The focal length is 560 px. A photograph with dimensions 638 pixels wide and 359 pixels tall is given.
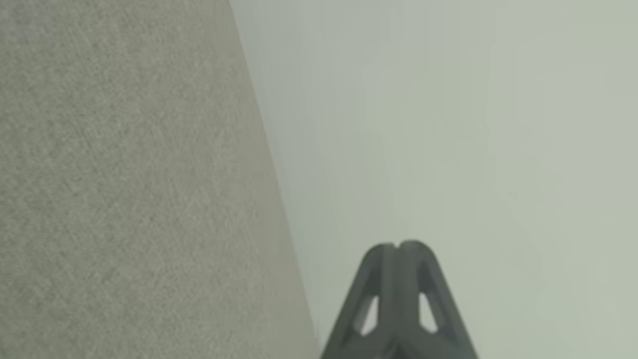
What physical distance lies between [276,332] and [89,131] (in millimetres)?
205

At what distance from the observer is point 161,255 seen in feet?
0.84

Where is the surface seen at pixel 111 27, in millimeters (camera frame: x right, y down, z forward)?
(-78, -58, 235)

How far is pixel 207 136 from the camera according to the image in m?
0.30

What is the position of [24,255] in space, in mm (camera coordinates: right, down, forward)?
(-90, 24, 190)

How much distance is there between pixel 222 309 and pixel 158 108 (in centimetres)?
11.0

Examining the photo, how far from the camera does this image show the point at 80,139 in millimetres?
215

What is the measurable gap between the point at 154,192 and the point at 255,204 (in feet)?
0.34

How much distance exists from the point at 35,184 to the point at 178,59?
0.348 ft

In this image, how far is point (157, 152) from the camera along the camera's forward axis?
259 mm

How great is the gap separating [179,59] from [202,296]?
0.11 meters

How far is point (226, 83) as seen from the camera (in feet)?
1.09

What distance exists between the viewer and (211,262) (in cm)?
29.8

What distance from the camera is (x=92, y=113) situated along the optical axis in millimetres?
223

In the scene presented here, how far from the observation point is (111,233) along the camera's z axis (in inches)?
8.96

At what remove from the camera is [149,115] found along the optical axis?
257 mm

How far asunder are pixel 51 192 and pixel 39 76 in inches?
1.47

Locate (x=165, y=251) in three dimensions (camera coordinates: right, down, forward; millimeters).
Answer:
(-66, 32, 261)
